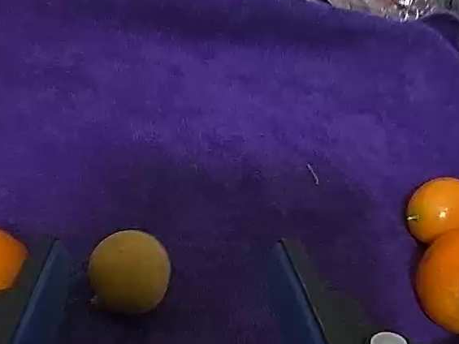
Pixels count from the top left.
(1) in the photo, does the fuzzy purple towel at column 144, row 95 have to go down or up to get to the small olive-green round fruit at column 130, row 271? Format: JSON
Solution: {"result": "down"}
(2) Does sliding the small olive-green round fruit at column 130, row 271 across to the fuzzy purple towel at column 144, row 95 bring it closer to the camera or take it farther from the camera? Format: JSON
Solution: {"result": "farther"}
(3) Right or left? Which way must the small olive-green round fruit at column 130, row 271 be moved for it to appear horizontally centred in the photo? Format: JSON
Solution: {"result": "right"}
